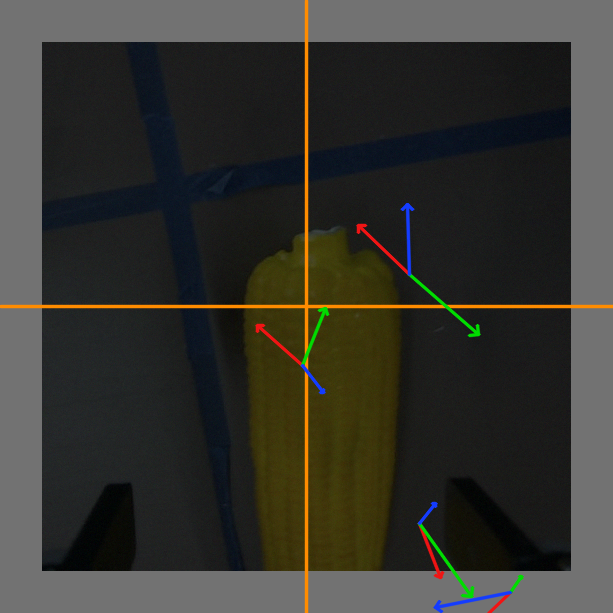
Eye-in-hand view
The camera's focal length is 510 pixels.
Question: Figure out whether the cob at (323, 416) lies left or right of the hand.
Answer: right

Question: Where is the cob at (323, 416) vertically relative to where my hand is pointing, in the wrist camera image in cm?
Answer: up by 2.5

